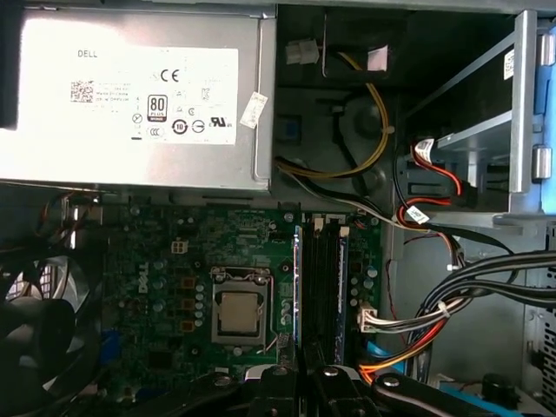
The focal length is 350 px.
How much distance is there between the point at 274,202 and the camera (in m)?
0.30

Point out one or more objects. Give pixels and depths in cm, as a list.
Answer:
- silver power supply (130,95): 15.2 cm
- processor socket (237,312): 28.8 cm

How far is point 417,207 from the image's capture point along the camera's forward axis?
22.5cm

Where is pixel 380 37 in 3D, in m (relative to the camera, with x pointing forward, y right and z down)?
(0.152, 0.046, -0.078)

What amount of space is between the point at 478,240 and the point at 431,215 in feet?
0.13

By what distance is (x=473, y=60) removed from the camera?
0.20 metres

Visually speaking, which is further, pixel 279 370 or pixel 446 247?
pixel 446 247

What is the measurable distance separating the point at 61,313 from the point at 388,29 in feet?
0.76

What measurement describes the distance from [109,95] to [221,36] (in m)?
0.06

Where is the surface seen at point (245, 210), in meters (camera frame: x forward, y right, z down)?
(0.295, -0.027, -0.002)

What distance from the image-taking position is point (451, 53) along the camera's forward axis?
0.19 meters

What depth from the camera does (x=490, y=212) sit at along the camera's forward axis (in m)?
0.16

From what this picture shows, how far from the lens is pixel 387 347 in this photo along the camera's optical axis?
0.908ft

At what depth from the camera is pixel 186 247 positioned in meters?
0.29

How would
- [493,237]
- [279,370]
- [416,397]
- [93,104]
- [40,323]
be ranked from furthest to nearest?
[493,237], [40,323], [93,104], [279,370], [416,397]

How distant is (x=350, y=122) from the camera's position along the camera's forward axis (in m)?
0.30

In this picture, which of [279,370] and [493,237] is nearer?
[279,370]

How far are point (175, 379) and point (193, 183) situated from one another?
21.7 centimetres
